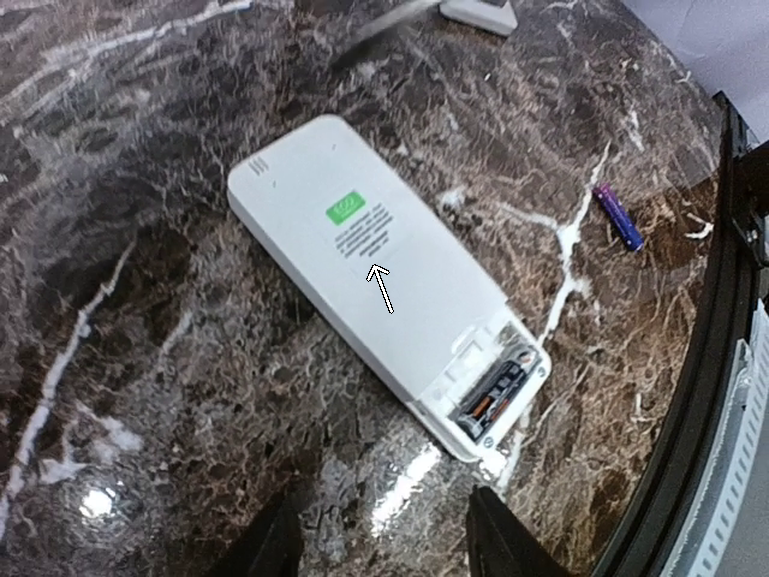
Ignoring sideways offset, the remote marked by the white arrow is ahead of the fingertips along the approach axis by 7cm.
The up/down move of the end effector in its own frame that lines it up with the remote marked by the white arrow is 4cm up.
